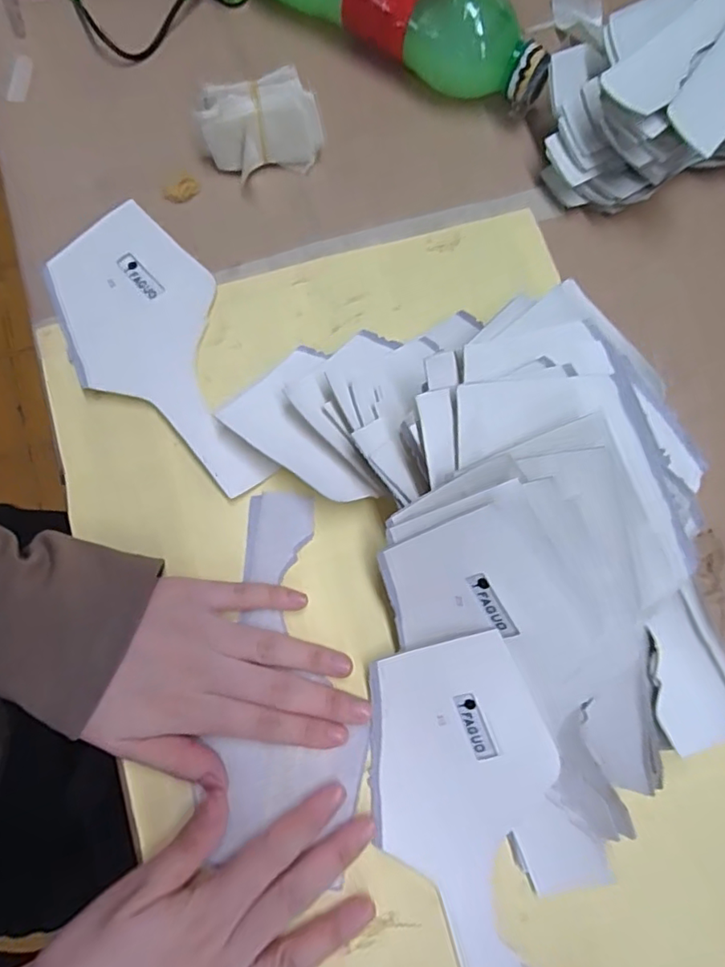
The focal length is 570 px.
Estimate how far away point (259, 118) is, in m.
0.33
